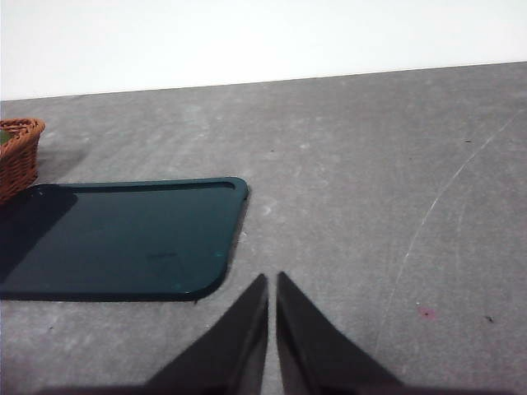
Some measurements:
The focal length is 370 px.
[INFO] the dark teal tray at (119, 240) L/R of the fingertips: left
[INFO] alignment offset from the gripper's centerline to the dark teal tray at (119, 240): left: 13.5 cm and down: 8.6 cm
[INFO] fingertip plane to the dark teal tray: 19.3 cm
